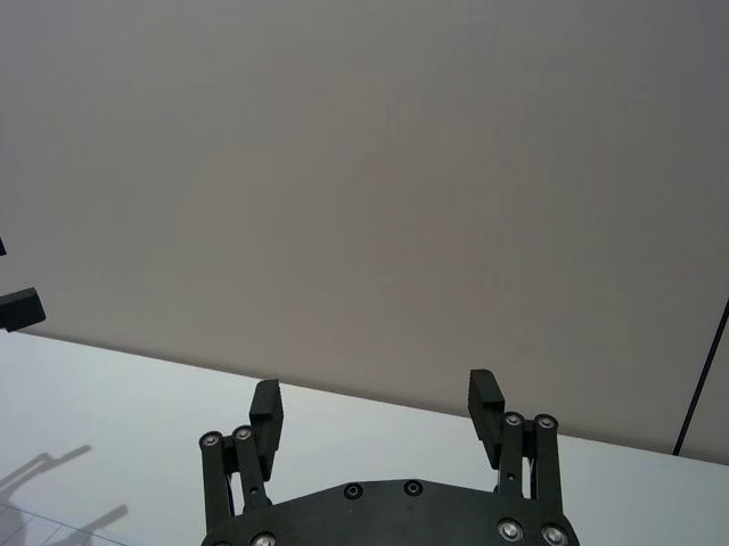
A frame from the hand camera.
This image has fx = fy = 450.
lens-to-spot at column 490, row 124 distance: 32 centimetres.
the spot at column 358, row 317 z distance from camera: 43 centimetres.
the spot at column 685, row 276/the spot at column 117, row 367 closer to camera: The spot at column 685, row 276.
